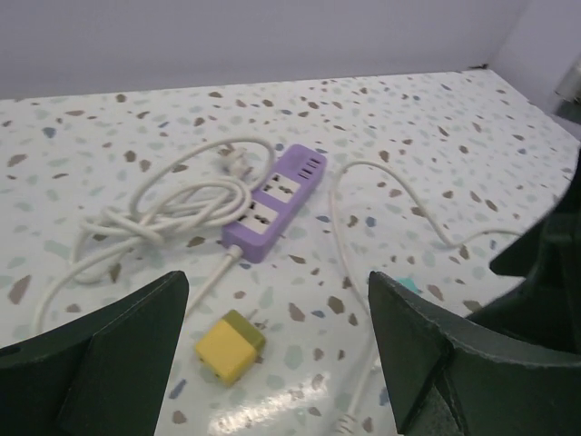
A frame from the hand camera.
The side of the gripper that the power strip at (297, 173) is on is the right.
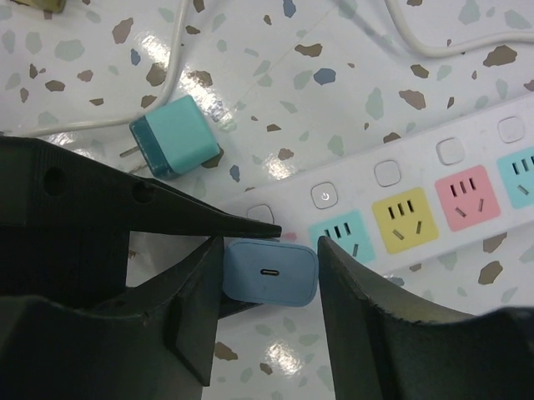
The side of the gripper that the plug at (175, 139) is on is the left.
